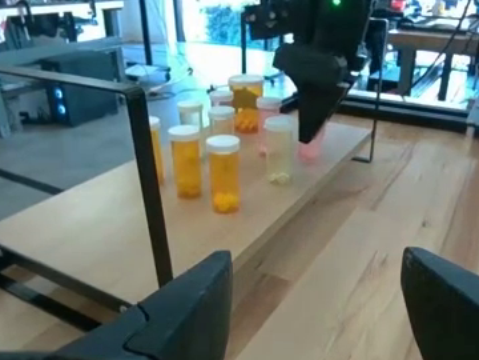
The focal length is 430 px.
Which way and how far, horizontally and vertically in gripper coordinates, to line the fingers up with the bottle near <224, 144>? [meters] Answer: left 0.054 m; down 0.027 m
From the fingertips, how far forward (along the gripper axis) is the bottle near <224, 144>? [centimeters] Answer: approximately 24.7 cm
